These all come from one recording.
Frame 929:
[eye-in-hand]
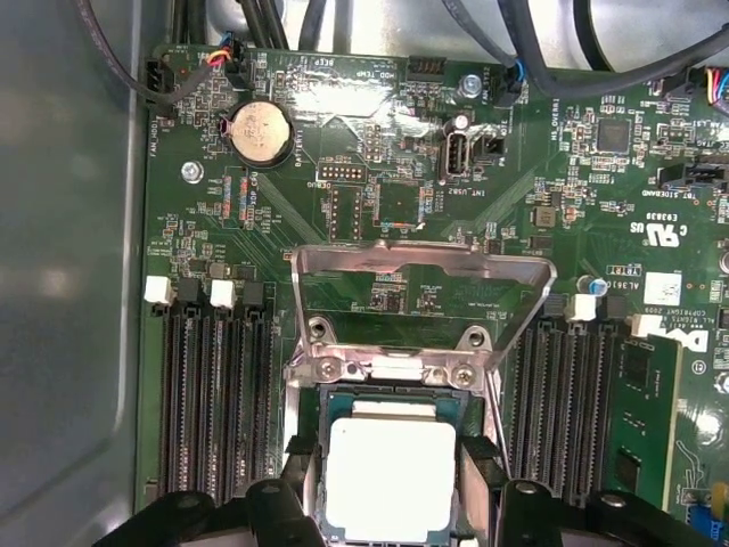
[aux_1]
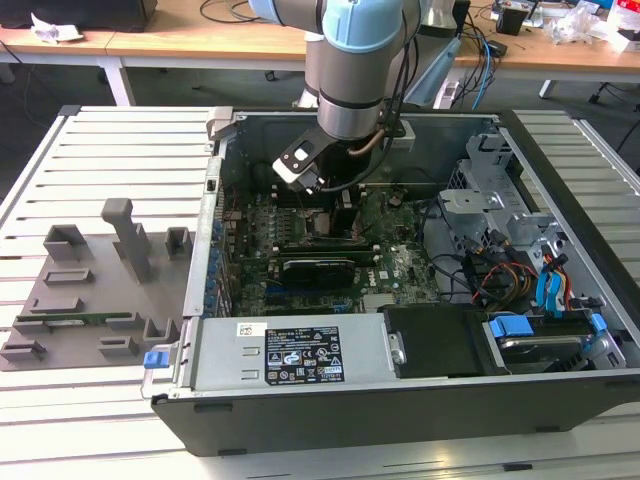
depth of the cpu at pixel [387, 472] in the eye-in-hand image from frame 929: 15.5 centimetres
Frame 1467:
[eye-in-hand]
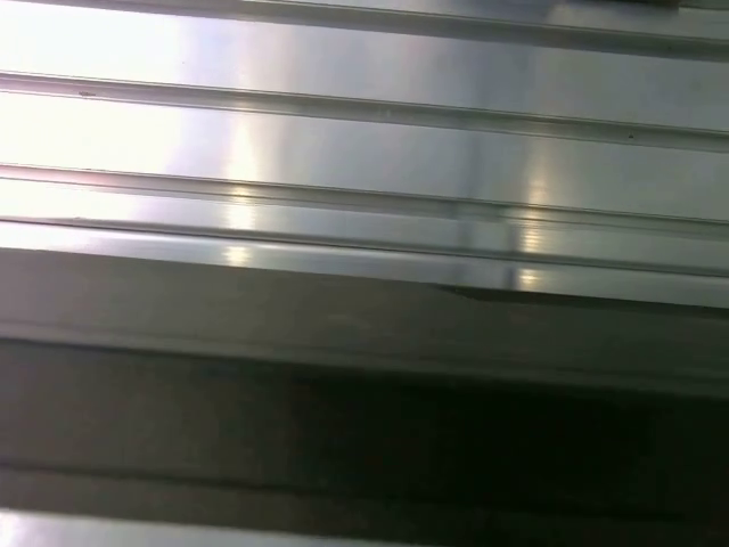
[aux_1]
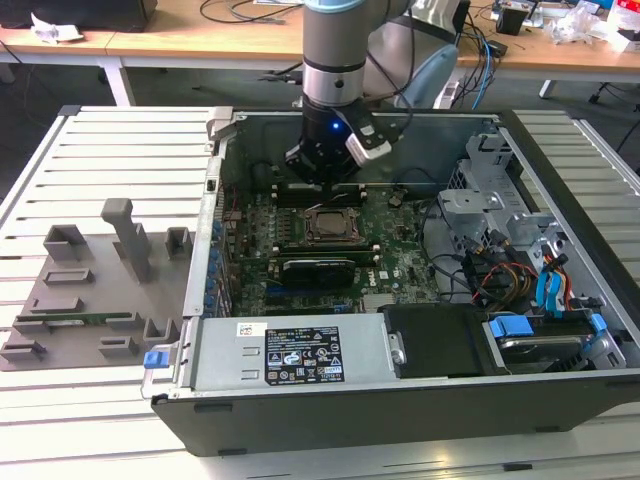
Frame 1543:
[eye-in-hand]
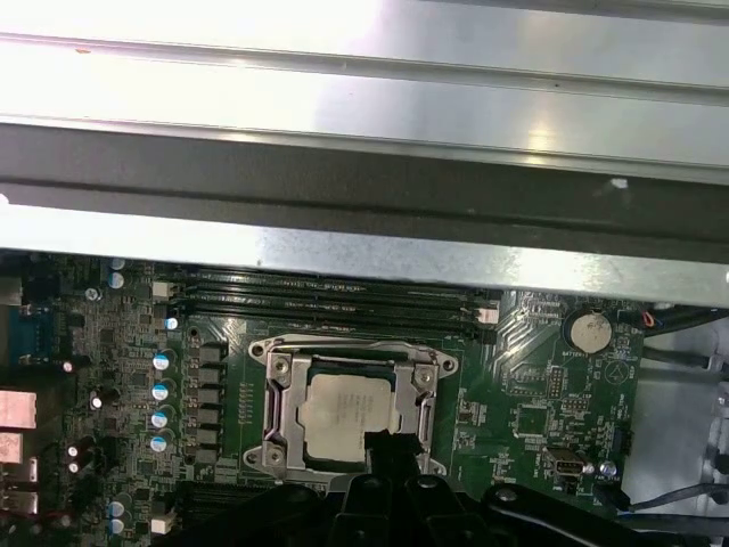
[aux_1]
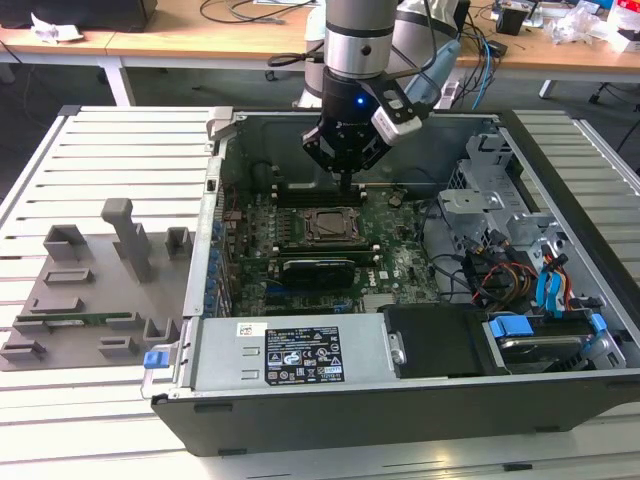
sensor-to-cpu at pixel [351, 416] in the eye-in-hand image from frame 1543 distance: 22.1 centimetres
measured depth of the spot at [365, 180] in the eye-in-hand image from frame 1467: 20.3 centimetres
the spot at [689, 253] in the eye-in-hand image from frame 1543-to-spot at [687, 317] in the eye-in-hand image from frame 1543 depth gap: 16.2 centimetres
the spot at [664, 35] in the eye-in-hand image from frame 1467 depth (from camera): 20.1 centimetres
